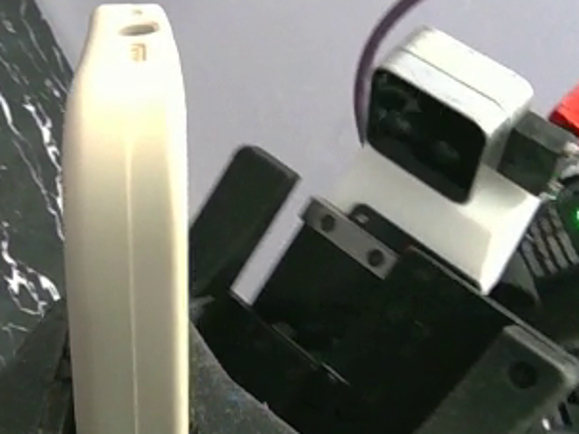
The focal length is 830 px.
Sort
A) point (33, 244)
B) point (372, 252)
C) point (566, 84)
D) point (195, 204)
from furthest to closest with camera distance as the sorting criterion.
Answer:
point (195, 204), point (566, 84), point (33, 244), point (372, 252)

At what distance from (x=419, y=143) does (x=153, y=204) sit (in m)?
0.195

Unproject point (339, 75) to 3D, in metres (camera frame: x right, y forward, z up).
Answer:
(0.043, 0.773, 0.129)

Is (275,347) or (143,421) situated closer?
(143,421)

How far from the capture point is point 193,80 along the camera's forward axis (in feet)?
2.637

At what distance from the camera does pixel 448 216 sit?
0.900ft

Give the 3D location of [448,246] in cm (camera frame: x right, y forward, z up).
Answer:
(4.9, 27.4, -0.9)

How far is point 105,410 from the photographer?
0.084 meters

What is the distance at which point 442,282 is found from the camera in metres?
0.261

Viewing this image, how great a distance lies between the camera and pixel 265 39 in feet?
2.556

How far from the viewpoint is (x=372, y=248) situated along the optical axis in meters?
0.274

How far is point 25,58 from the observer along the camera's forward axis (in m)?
0.712

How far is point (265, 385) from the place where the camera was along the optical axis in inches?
10.90

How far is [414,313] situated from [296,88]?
543 mm

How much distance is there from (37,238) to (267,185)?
1.260 ft

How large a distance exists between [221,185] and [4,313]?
12.75 inches

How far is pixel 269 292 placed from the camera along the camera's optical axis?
28.9 cm

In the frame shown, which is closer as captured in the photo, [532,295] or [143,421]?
[143,421]

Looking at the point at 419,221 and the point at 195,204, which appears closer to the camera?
the point at 419,221

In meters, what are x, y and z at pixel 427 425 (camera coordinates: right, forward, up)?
(0.038, 0.244, -0.059)

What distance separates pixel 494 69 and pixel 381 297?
0.076 m

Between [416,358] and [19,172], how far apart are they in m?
0.449

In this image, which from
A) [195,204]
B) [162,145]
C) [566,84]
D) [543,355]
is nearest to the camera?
[162,145]
